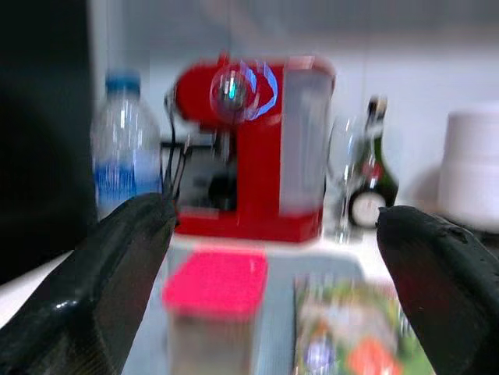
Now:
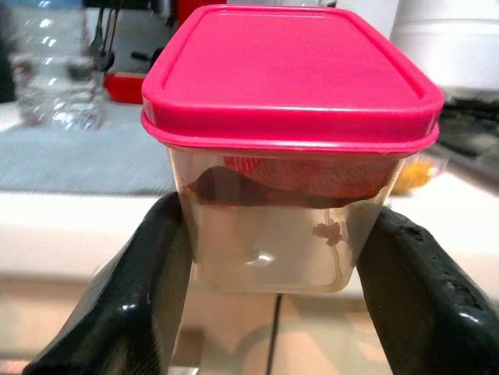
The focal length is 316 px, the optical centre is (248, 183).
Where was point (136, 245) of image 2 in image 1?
on the gripper
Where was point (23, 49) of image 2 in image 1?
hidden
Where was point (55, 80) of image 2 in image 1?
hidden
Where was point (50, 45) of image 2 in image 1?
hidden
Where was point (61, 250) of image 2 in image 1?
out of view
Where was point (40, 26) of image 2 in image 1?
hidden
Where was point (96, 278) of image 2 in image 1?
out of view
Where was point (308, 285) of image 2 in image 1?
out of view
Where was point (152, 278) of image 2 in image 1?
on the gripper
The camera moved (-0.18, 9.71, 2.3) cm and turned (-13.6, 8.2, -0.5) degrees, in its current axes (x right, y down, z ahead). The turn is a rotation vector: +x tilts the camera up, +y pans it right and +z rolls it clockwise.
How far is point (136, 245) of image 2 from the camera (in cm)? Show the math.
In image 1: it moves with the camera, so can't triangulate
Depth by eye ~ 6.8 cm
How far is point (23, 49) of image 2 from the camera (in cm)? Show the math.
In image 1: hidden, so can't triangulate
Depth by eye ~ 24.7 cm
